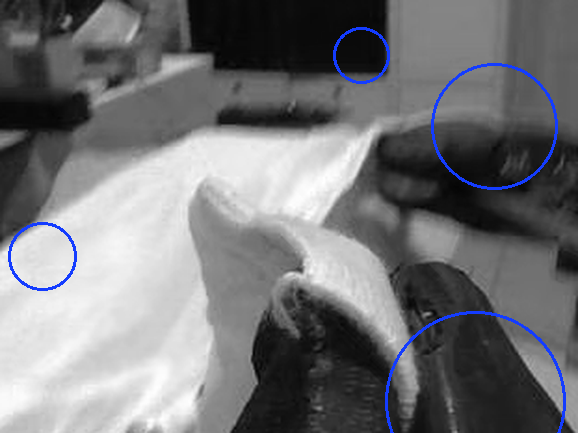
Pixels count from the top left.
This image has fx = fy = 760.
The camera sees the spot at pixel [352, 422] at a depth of 6.1 centimeters.
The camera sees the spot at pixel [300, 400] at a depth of 6.3 centimeters.
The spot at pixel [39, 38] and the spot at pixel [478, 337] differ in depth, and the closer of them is the spot at pixel [478, 337].
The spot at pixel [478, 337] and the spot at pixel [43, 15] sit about 114.3 centimeters from each other.
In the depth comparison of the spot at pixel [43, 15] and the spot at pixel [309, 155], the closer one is the spot at pixel [309, 155].
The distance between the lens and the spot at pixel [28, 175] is 102.1 centimeters.
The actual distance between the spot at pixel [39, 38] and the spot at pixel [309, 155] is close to 89.9 centimeters.
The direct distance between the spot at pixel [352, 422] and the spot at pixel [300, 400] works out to 0.5 centimeters.
